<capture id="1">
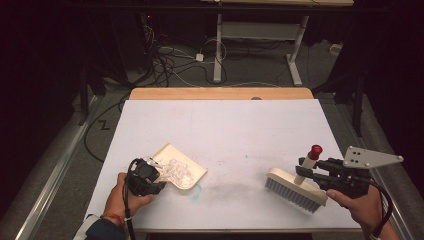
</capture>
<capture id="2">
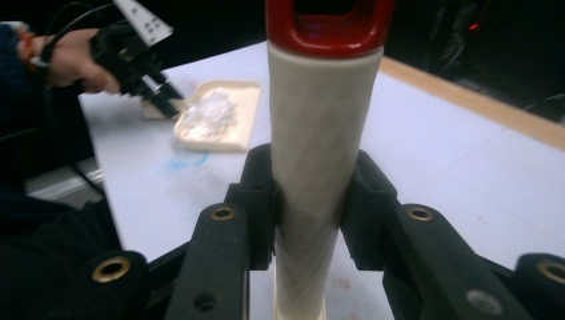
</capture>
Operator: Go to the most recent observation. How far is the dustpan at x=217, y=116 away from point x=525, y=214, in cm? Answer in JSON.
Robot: {"value_cm": 39.0}
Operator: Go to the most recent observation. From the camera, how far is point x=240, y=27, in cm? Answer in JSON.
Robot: {"value_cm": 135.4}
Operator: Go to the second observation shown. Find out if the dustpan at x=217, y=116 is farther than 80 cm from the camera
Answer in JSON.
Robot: {"value": false}
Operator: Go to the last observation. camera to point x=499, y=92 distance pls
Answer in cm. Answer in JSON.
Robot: {"value_cm": 167.0}
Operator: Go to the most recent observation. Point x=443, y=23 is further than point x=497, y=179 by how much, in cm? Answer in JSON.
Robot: {"value_cm": 130.4}
